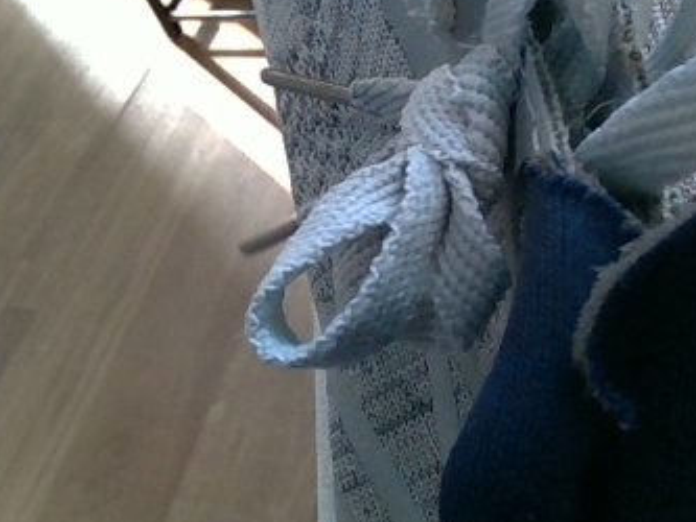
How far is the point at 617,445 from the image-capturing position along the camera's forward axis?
6.2 centimetres

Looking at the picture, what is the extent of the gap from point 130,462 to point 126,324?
0.137 m

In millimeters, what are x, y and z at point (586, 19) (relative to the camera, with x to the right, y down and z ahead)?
(21, -22, 74)

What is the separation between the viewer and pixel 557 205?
0.064 m

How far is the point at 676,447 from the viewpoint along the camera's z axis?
6.2cm

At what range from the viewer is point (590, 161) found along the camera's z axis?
0.068 m

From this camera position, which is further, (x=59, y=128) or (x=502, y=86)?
(x=59, y=128)

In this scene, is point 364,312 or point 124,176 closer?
point 364,312

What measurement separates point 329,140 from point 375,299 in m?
0.075

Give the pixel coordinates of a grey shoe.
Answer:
(433, 57)

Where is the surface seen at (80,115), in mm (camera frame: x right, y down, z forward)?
(-277, -152, 934)

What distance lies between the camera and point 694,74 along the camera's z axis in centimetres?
6.5

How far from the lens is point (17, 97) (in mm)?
980

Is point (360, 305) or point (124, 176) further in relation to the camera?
point (124, 176)

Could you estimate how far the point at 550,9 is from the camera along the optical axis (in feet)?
0.248

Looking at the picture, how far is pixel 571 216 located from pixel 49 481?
0.697 m

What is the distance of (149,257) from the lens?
2.627 ft
